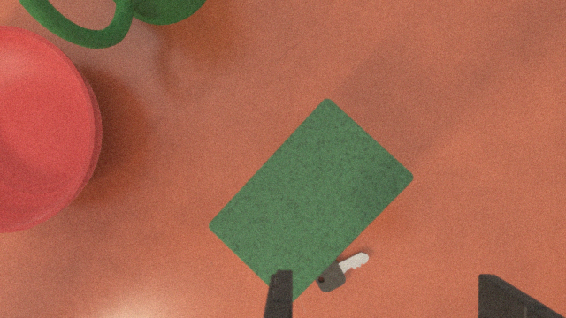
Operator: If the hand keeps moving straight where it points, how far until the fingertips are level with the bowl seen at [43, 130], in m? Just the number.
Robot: 0.070
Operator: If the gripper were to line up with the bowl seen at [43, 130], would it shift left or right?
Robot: left
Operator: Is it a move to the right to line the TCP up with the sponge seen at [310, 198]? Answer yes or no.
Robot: No.
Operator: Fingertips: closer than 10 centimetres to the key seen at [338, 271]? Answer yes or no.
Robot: Yes.
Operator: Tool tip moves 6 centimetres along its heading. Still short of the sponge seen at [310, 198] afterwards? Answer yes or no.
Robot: No.
